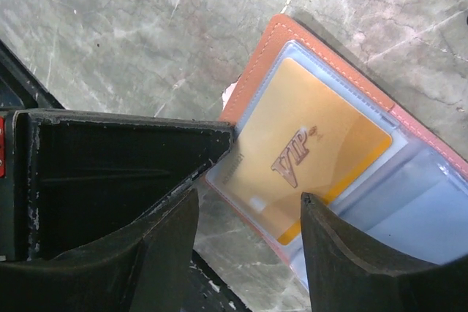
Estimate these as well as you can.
> Looking at a transparency of this image from the side where it reads correctly, is the gold credit card at pixel (x=309, y=143) to the left or right?
right
> If the card holder at pixel (x=419, y=200) were shoved to the left across the picture, would it head toward the middle or the edge?
the middle
